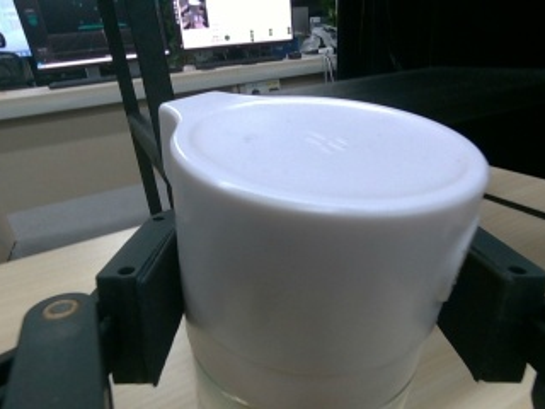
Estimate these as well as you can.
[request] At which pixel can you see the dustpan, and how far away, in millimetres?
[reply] I can't see the dustpan here.
[request] white-capped jar visible? (yes/no)
[reply] yes
[request] Let me know the depth of the spot at pixel (527, 312). Use millimetres. No need to be exact. Reply in plain English.
[reply] The spot at pixel (527, 312) sits 68 millimetres from the camera.
[request] Could you estimate how far the spot at pixel (45, 174) is from the camera? Use millimetres. No need to be exact. Reply in plain English.
[reply] Looking through the camera, the spot at pixel (45, 174) is about 1308 millimetres away.
